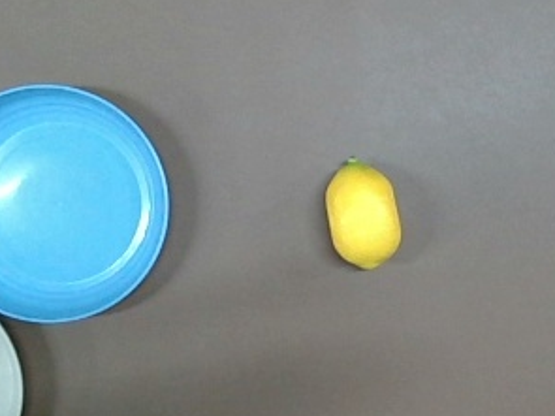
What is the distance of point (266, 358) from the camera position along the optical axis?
0.654 m

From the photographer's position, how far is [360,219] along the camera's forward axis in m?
0.582

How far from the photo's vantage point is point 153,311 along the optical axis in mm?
663

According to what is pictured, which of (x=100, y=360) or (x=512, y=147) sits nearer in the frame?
(x=512, y=147)

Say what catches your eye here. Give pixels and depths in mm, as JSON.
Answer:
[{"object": "blue plate", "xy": [49, 202], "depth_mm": 658}, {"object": "lemon", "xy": [362, 217], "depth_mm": 582}]

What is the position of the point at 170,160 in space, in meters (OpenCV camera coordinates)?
(-0.090, -0.041, 0.654)

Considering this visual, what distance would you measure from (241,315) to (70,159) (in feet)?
0.646

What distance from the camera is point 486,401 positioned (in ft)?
2.080

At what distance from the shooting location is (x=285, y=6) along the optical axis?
24.97 inches

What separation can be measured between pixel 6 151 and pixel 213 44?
196mm

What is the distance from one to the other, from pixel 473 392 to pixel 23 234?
0.413 metres

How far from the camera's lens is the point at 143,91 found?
2.141 ft

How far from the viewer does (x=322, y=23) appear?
2.071 feet

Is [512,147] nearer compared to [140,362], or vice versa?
[512,147]

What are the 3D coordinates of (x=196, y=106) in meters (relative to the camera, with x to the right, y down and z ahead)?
(-0.067, -0.088, 0.648)

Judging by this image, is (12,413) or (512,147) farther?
(12,413)

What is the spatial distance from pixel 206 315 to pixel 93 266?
103 millimetres

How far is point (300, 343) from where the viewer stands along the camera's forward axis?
25.60 inches
